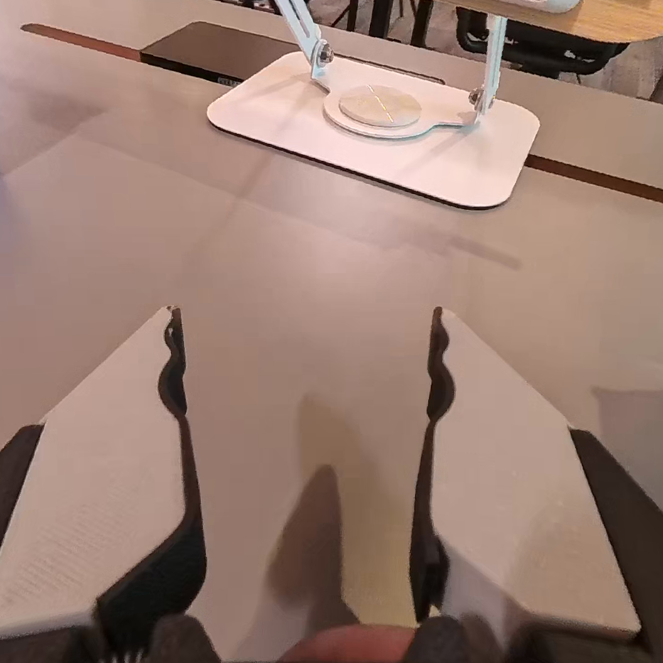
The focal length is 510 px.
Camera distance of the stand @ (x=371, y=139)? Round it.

37cm.

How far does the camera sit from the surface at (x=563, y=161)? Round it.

39cm.

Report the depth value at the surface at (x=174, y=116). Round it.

38cm.

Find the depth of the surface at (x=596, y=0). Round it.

23cm.

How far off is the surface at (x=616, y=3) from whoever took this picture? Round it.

23cm.

